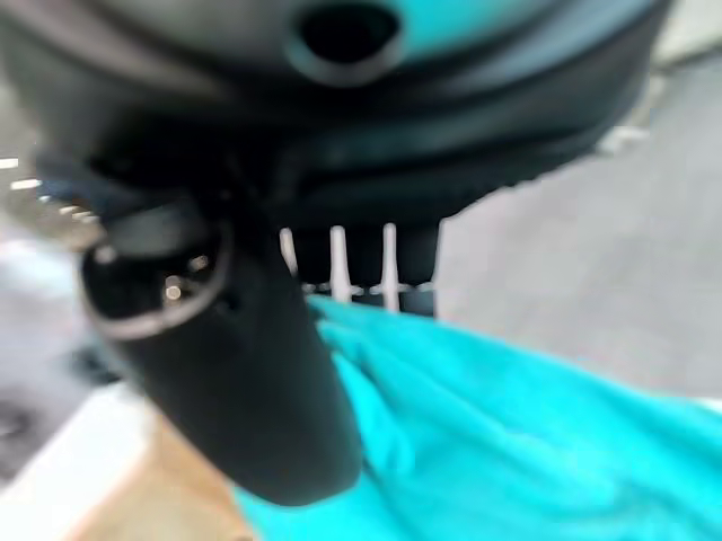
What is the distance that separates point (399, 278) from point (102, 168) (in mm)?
94

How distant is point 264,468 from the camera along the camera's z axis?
0.273ft

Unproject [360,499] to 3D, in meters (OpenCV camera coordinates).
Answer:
(0.000, 0.075, 0.118)

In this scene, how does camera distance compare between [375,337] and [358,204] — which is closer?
[358,204]

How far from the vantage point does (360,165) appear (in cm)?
6.3

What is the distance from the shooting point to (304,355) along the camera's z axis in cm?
7.6

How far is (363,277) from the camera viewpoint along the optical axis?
13.0 cm

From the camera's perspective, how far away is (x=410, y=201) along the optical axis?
7.5 cm

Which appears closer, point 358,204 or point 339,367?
point 358,204

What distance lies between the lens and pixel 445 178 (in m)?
0.07

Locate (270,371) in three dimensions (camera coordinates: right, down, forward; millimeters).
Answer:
(-19, 18, 70)

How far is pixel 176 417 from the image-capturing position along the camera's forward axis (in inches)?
2.90

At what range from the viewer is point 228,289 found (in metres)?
0.06

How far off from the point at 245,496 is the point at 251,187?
3.33 inches

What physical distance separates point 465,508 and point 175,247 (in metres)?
0.13

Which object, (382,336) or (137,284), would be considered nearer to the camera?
(137,284)

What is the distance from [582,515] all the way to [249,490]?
12.5cm

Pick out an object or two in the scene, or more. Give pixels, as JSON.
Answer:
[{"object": "teal cloth", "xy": [485, 428]}]
